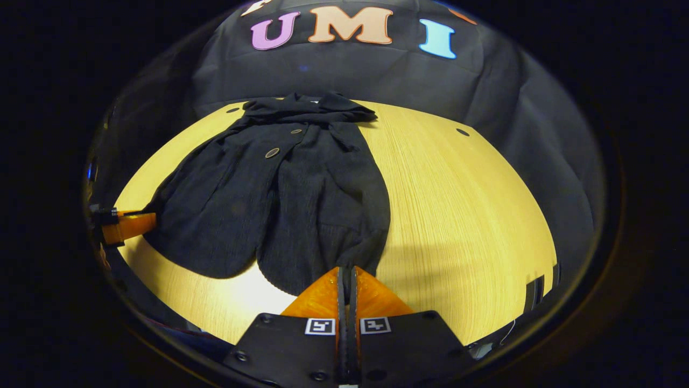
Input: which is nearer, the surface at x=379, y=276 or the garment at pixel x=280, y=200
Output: the surface at x=379, y=276
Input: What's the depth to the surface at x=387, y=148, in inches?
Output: 11.4 inches
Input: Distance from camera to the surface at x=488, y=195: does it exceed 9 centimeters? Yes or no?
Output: yes
